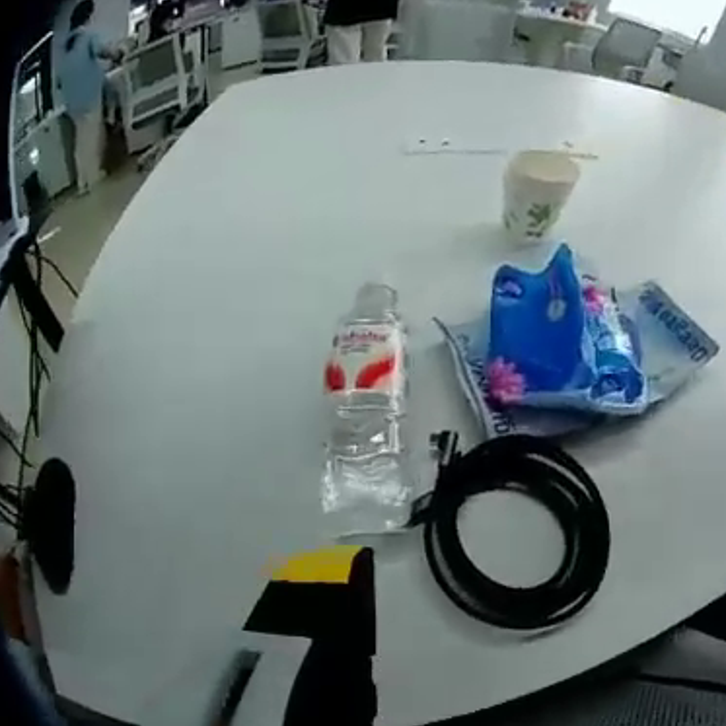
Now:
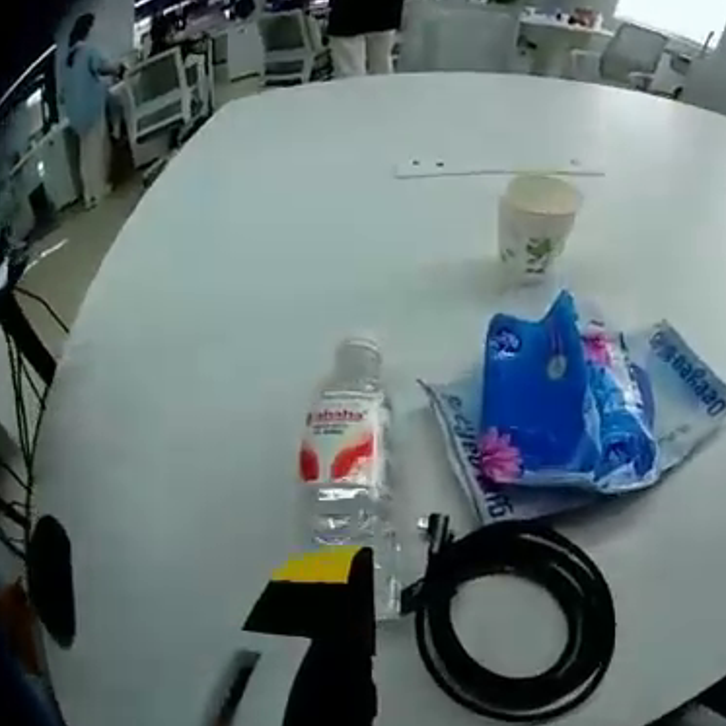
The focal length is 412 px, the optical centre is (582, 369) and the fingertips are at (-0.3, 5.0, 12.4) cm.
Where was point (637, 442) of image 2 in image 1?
[627, 375]
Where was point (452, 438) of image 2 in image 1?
[463, 366]
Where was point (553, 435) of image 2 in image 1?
[554, 364]
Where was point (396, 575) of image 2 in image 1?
[408, 484]
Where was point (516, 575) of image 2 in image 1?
[518, 491]
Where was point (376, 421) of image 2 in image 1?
[398, 343]
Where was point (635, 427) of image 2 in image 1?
[626, 363]
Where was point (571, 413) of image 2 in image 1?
[569, 346]
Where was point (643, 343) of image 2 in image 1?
[632, 299]
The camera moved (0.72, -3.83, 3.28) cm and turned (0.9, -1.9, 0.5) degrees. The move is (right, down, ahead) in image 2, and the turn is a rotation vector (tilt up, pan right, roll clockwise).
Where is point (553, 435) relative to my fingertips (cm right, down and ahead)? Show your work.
Match in image 1: (554, 364)
Lens distortion: small
Corrected for the turn = (554, 364) rotated by (-0.9, 1.9, -0.5) degrees = (568, 371)
Shift in y = 371 - 435 = -64 px
Pixels from centre = 371 - 369 = 2 px
Depth = (focal length * move down - pixels from centre * move ahead) / shift = (412 * (-3.83) - 2 * 3.28) / (-64) = (-1577.96 - 6.56) / (-64) = -1584.52 / (-64) = 24.8 cm
Right of the camera = (x - centre x) * depth / focal length = (553 - 582) * 24.8 / 412 = -1.7 cm
Down from the camera = (y - centre y) * depth / focal length = (435 - 369) * 24.8 / 412 = 4.0 cm
Offset = (right, down, depth) - fingertips = (-1.7, 4.0, 24.8) - (-0.3, 5.0, 12.4) = (-1.4, -1.0, 12.4) cm
Would closing now pinch that exact spot? no
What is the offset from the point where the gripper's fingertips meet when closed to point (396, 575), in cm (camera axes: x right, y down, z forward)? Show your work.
Match in image 1: (408, 484)
Lens distortion: too large to triangulate
Estimated depth: about 18.8 cm
Right of the camera: about -10.2 cm
Down from the camera: about 11.2 cm
Offset = (right, down, depth) - fingertips = (-10.2, 11.2, 18.8) - (-0.3, 5.0, 12.4) = (-9.9, 6.2, 6.4) cm
Would closing now pinch that exact spot? no
